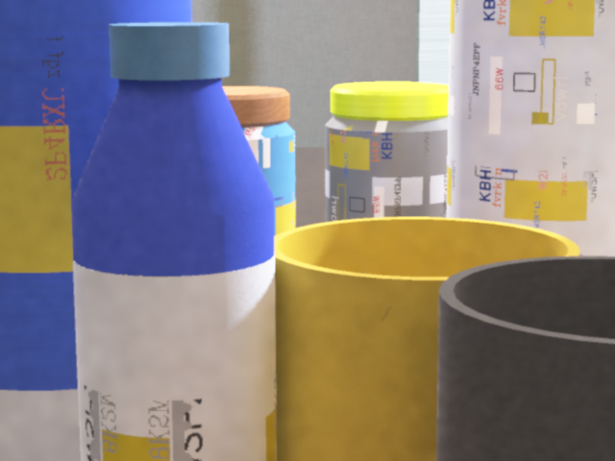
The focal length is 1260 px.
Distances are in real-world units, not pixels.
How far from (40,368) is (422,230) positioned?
4.81 inches

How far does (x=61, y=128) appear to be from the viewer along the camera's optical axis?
35.3 cm

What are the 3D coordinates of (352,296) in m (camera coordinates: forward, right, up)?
(0.312, 0.011, -0.016)

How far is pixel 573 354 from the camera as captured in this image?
0.768 ft

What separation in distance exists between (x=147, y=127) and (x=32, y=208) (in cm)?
6.8

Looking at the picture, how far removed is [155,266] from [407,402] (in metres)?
0.071

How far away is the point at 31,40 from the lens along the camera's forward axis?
0.348 meters

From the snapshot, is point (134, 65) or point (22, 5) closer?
point (134, 65)

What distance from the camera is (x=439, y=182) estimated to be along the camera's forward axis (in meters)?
0.638

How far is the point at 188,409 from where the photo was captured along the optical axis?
0.308 m

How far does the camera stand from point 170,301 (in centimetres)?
30.3

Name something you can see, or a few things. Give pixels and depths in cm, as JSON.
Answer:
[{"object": "bottle", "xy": [174, 262], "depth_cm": 30.1}]

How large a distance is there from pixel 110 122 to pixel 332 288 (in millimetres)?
69

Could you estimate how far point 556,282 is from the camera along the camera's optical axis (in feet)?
0.995

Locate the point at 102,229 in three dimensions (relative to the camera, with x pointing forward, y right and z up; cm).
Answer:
(30.4, -5.0, 0.0)

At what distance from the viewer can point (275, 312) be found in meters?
0.331

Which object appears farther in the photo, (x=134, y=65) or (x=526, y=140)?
(x=526, y=140)
